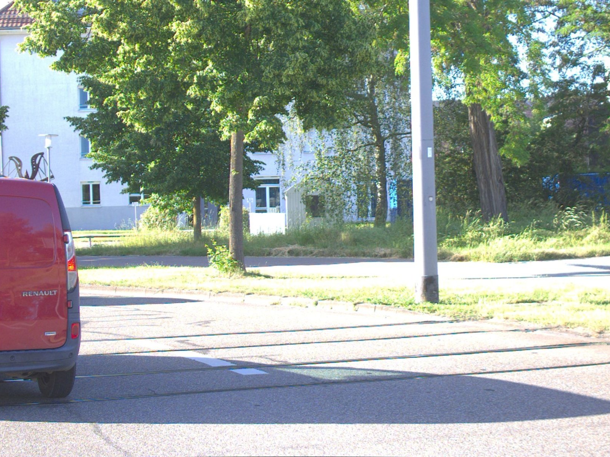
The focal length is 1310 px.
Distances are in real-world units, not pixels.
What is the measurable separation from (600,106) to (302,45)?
732 inches

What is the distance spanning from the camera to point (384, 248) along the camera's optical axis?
31888 mm

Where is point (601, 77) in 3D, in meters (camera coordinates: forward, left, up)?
(40.89, -9.25, 4.70)

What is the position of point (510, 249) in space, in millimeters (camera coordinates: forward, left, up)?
(29269, -4595, -467)

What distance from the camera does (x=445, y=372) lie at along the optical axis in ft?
39.0

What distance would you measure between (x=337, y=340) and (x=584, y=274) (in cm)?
1137

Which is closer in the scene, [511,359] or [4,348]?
[4,348]

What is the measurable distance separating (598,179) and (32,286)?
1416 inches

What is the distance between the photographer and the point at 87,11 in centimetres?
2680

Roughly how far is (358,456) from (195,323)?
9.03 meters

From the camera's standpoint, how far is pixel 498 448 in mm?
8144

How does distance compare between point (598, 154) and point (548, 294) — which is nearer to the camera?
point (548, 294)

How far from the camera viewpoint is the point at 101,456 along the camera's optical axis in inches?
318

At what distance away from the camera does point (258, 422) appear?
9214 mm

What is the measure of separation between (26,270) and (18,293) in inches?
7.1

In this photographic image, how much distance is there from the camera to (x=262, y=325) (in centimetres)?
1664

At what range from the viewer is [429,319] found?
17047 millimetres

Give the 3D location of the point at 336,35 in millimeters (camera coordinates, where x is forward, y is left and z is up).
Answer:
(24165, -571, 3558)

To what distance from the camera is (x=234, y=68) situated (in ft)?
76.9

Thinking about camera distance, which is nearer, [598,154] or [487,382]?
[487,382]

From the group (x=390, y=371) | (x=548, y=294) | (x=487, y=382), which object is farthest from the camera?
(x=548, y=294)

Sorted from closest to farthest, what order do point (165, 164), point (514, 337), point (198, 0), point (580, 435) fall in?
point (580, 435)
point (514, 337)
point (198, 0)
point (165, 164)

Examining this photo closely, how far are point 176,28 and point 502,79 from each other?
8.91 metres
